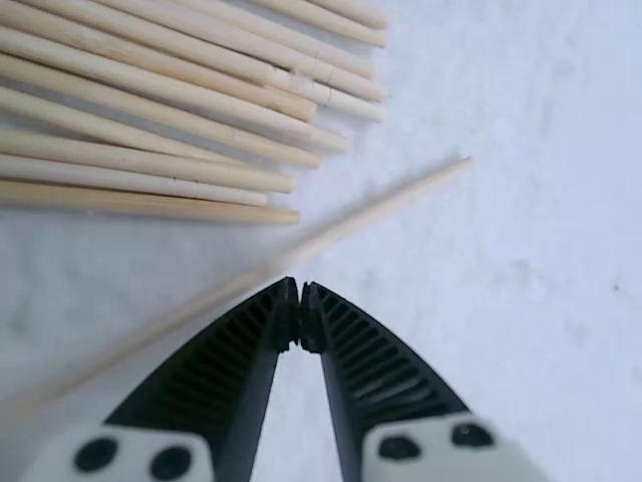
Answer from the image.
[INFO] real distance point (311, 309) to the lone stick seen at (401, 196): 8.4 cm.
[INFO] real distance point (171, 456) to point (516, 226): 18.3 cm.
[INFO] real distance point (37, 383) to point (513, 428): 19.1 cm.
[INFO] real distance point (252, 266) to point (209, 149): 4.5 cm.
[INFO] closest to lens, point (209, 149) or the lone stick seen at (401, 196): Point (209, 149).
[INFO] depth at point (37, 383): 14.5 cm.
